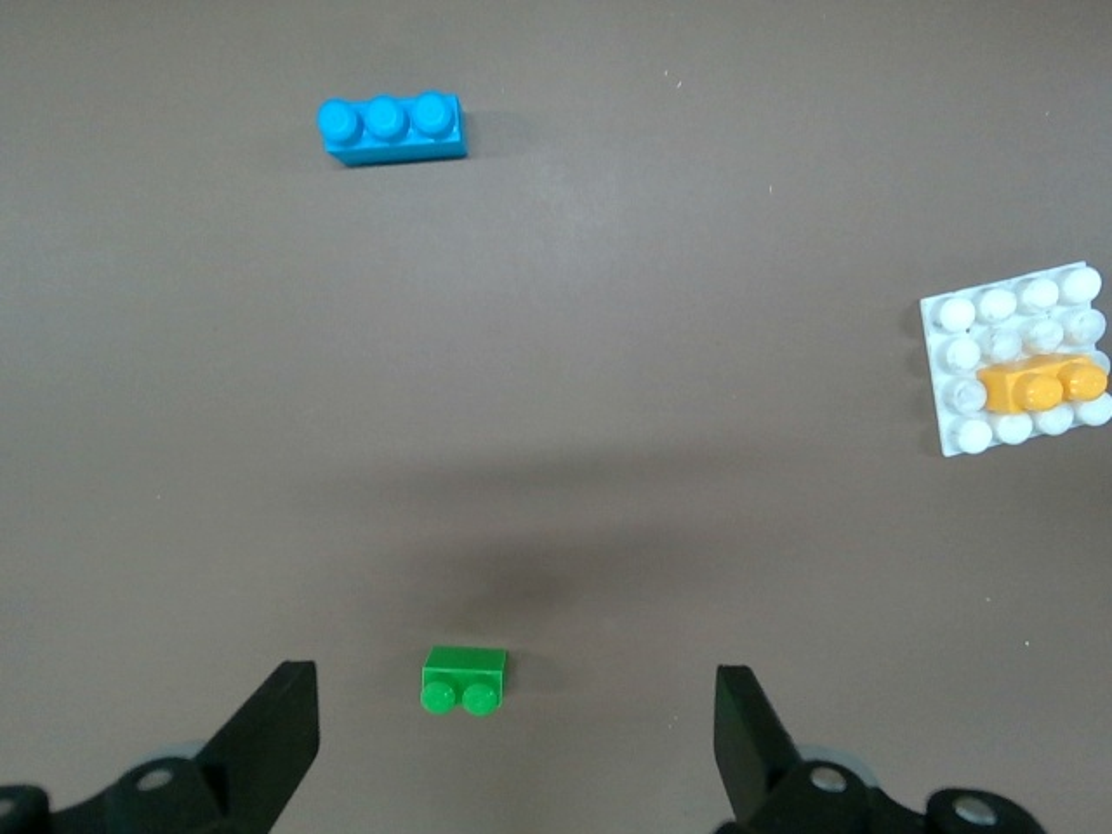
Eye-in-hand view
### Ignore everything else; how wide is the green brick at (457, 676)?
about 2.4 inches

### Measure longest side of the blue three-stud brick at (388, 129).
about 3.7 inches

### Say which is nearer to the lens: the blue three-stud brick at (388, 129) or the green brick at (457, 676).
the blue three-stud brick

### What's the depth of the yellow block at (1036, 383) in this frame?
about 18.7 inches

